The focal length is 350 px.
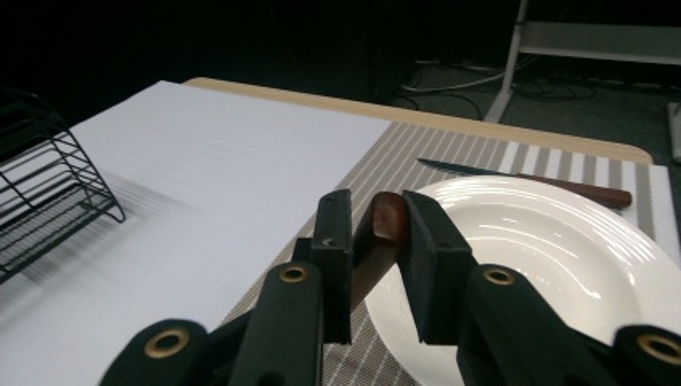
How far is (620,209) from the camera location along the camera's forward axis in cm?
32.4

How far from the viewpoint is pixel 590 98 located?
195.3 centimetres

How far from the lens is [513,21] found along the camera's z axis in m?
2.03

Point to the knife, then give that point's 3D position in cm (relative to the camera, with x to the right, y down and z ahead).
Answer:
[598,193], at (24.6, 0.0, 32.8)

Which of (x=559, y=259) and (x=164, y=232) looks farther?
(x=164, y=232)

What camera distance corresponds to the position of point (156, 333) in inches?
2.24

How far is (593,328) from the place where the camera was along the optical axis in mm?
233

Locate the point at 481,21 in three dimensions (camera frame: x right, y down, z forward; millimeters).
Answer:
(861, -1044, 2101)

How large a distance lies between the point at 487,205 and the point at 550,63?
2.31 meters

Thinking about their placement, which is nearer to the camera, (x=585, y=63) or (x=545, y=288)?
(x=545, y=288)

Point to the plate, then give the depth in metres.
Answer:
[554,266], 0.276 metres

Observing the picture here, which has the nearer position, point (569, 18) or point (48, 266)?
point (48, 266)

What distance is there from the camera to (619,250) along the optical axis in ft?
0.83

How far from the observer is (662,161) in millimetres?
1502

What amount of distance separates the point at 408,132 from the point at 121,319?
37.4 centimetres

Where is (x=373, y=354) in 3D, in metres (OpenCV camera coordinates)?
(0.024, 0.114, 0.246)

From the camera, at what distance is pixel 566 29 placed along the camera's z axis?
161.2 centimetres

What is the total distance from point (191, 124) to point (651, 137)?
2041 millimetres

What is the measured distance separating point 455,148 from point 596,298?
0.22 metres
